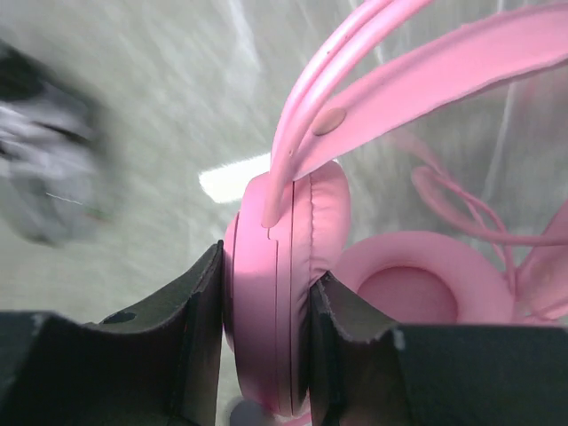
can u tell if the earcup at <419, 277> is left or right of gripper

Right.

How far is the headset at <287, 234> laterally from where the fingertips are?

Right 0.7 centimeters.

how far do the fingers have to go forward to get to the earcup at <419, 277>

Around 1.8 centimeters.

